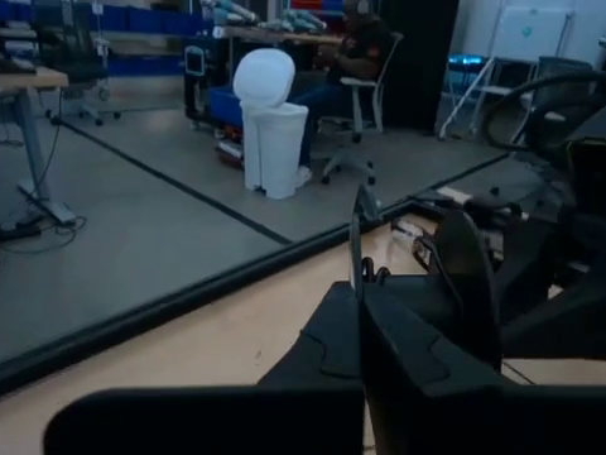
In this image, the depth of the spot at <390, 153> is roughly 3.75 m.
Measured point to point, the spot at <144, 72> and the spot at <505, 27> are 4.17 m apart.
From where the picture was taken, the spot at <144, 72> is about 5.20 m away.
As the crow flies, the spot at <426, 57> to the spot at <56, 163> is 3.44 m.
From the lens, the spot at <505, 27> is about 3.91 m away.
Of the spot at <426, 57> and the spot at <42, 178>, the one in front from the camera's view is the spot at <42, 178>.
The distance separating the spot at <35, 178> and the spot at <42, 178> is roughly 0.03 m.
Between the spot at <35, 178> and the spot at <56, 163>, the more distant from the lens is the spot at <56, 163>.
